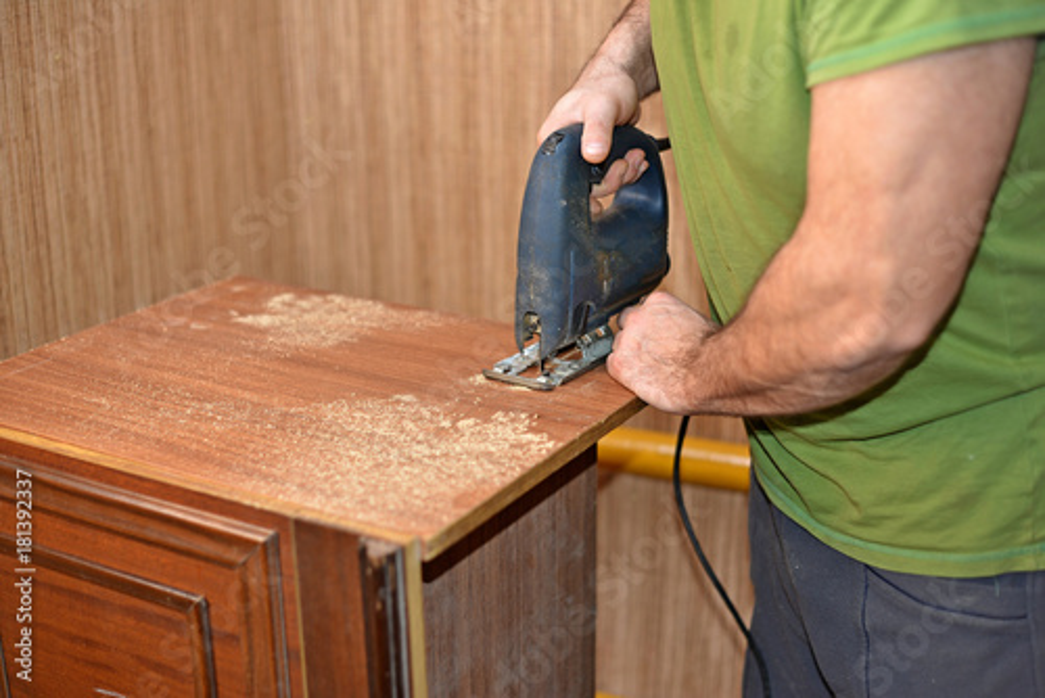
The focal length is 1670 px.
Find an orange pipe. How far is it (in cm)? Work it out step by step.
Pixel: (663, 452)
Edge pixels: (598, 446), (749, 469)
Size in the image = sqrt((749 - 598)^2 + (469 - 446)^2) = 153 px
Actual size ≈ 14.4 cm
Distance = focal length * actual size / size in the image = 1670 * 14.4 / 153 = 157.2 cm
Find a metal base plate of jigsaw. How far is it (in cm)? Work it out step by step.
Pixel: (554, 364)
Edge pixels: (483, 375), (611, 345)
Size in the image = sqrt((611 - 483)^2 + (375 - 345)^2) = 131 px
Actual size ≈ 9.1 cm
Distance = focal length * actual size / size in the image = 1670 * 9.1 / 131 = 116.0 cm
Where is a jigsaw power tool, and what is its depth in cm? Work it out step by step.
Pixel: (582, 258)
Edge pixels: (540, 389), (623, 126)
Size in the image = sqrt((623 - 540)^2 + (389 - 126)^2) = 276 px
Actual size ≈ 18.7 cm
Distance = focal length * actual size / size in the image = 1670 * 18.7 / 276 = 113.1 cm
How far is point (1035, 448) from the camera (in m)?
1.01
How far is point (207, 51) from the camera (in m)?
1.52
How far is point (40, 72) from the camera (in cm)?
129.6
